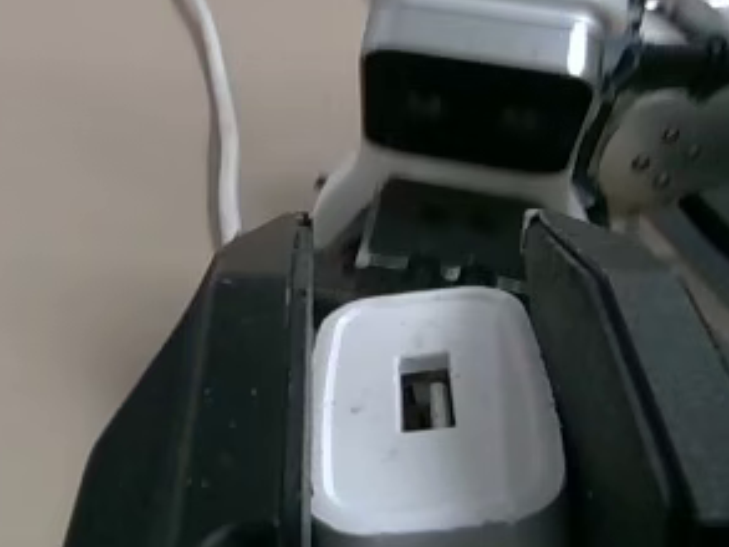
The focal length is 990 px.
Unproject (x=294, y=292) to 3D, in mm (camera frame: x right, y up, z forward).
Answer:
(-6, -1, 82)

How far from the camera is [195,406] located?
70mm

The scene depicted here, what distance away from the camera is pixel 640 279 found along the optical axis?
0.081 metres

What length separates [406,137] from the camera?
0.202 meters

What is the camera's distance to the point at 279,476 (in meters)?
0.065

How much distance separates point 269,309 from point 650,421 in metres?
0.030

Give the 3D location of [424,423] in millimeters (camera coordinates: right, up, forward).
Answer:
(5, -13, 85)

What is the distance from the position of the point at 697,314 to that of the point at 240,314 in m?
0.036

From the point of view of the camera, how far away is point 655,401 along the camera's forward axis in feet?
0.225

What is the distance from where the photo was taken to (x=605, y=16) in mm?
175

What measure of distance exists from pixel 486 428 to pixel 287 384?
1.9cm

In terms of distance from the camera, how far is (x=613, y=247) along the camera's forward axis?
0.292ft

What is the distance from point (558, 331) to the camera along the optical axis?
0.086 m

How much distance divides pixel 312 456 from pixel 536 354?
0.022 metres

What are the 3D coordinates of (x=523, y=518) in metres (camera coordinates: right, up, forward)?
(0.012, -0.018, 0.076)

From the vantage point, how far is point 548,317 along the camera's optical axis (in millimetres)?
90

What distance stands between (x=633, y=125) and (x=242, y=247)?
20.0 cm
